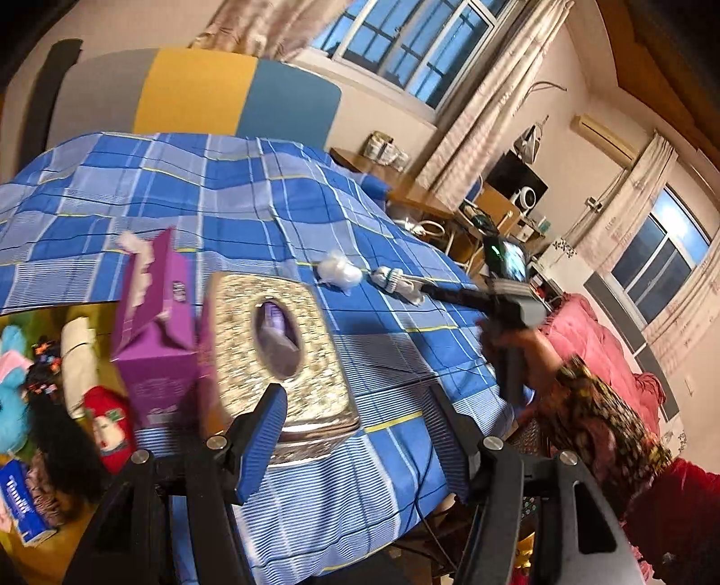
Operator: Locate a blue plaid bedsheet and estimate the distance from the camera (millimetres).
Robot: <180, 188>, 492mm
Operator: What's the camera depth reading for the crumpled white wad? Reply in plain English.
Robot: The scene depth at the crumpled white wad is 459mm.
